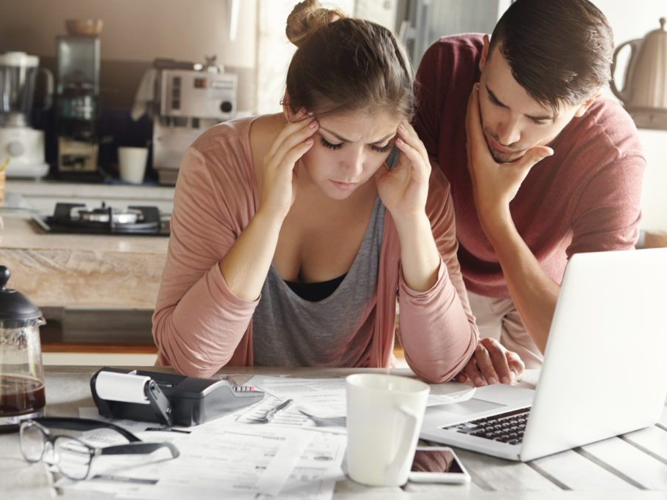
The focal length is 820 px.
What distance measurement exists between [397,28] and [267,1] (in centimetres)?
70

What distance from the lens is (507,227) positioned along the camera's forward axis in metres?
1.59

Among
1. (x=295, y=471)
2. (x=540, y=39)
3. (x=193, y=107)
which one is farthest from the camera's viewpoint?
(x=193, y=107)

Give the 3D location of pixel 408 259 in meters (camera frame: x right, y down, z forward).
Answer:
(0.12, 0.01, 1.28)

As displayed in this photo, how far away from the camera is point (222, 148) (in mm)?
1366

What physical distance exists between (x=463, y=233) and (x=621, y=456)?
838 millimetres

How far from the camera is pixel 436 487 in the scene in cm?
84

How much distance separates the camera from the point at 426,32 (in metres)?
3.79

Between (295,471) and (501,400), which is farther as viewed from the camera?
(501,400)

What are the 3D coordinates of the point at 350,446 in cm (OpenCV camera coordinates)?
(2, 20, 84)

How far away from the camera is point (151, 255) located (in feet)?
7.35

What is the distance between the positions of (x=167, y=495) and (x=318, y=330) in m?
0.68

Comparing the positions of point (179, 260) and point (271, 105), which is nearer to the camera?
point (179, 260)

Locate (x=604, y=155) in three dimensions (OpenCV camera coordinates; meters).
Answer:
(0.53, -0.18, 1.61)

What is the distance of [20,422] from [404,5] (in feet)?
11.5

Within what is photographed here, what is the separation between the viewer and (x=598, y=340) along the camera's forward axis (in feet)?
3.13

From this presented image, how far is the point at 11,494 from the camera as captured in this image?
2.51 ft

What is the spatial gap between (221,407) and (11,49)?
12.0 feet

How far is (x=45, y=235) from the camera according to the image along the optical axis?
2.39 meters

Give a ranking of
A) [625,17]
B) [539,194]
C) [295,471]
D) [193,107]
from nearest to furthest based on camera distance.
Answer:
[295,471] < [539,194] < [625,17] < [193,107]

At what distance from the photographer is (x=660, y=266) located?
1.01 m

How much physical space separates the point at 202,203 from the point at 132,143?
3.06 m

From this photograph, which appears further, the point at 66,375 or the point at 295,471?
the point at 66,375
